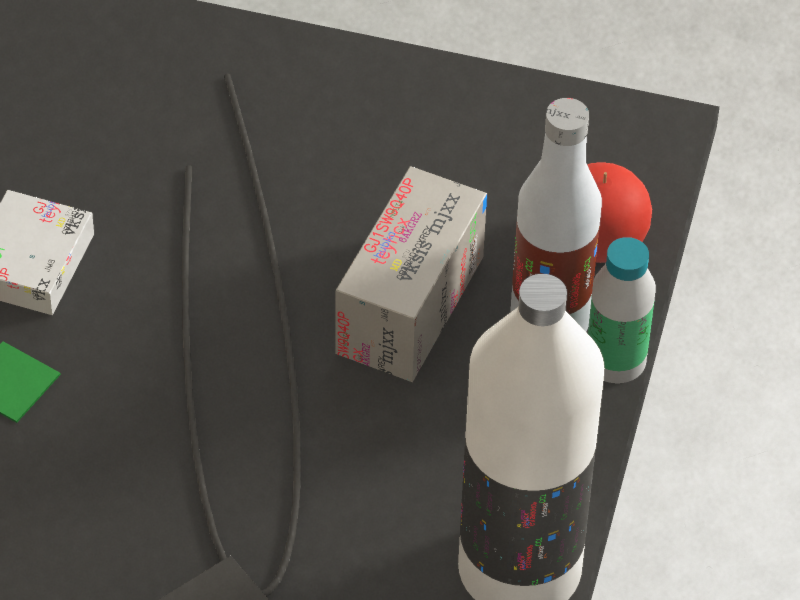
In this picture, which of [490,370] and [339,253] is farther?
[339,253]

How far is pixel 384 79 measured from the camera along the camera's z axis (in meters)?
2.517

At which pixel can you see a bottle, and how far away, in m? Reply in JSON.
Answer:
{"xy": [529, 450], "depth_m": 2.046}

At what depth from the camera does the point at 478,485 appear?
2106 mm

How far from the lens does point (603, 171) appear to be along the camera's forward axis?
2368mm

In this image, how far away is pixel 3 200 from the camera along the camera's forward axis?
7.860ft

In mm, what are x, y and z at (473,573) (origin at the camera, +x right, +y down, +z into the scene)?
(51, 191, 2189)

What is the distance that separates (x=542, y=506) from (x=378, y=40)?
0.578m

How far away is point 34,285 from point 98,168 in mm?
147

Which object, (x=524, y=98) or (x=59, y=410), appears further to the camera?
(x=524, y=98)

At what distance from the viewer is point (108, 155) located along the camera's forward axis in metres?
2.462

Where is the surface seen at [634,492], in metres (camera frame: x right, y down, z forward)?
(0.228, 0.187, 3.047)

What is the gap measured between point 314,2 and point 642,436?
0.672 m

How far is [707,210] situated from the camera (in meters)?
3.271

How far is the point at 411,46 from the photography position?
2540 millimetres

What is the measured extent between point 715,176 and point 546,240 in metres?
1.076

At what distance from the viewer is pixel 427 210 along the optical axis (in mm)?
2331

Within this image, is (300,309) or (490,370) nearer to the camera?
(490,370)
